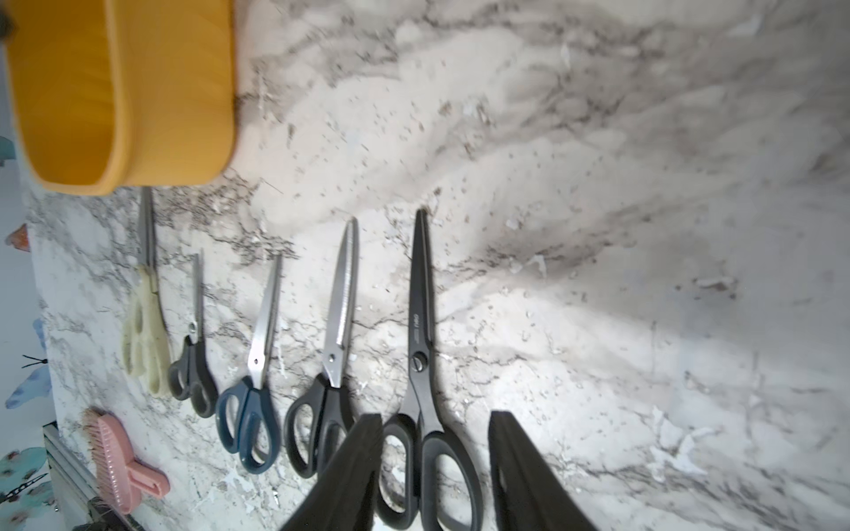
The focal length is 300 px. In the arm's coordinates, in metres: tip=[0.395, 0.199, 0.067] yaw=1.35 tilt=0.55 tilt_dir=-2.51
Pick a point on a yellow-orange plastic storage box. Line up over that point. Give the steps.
Yellow-orange plastic storage box: pixel (122, 69)
Spot straight below the gripper: (479, 358)
Gap right in the image ≈ -0.166 m
Gap up in the image ≈ 0.133 m
Image right, in the arm's axes = (cos(yaw), sin(yaw)) = (cos(1.35), sin(1.35)) = (0.219, 0.976)
Image up, in the arm's axes = (-sin(yaw), cos(yaw)) = (-0.976, 0.219)
Move = gap right × image right + gap up × image up = -0.166 × (0.219, 0.976) + 0.133 × (-0.976, 0.219) = (-0.166, -0.133) m
New position = tip + move = (0.395, 0.199) + (-0.166, -0.133) = (0.229, 0.066) m
Length of the move = √((-0.166)² + (-0.133)²) = 0.213 m
Already lined up (within 0.02 m)? 0.213 ≥ 0.02, so no
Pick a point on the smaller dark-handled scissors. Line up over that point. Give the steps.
Smaller dark-handled scissors: pixel (255, 413)
Spot straight below the gripper: (479, 358)
Gap right in the image ≈ -0.171 m
Gap up in the image ≈ -0.070 m
Image right, in the arm's axes = (cos(yaw), sin(yaw)) = (cos(1.35), sin(1.35)) = (0.219, 0.976)
Image up, in the arm's axes = (-sin(yaw), cos(yaw)) = (-0.976, 0.219)
Move = gap right × image right + gap up × image up = -0.171 × (0.219, 0.976) + (-0.070) × (-0.976, 0.219) = (0.031, -0.182) m
New position = tip + move = (0.395, 0.199) + (0.031, -0.182) = (0.426, 0.017) m
Length of the move = √(0.031² + (-0.182)²) = 0.185 m
Already lined up (within 0.02 m)? 0.185 ≥ 0.02, so no
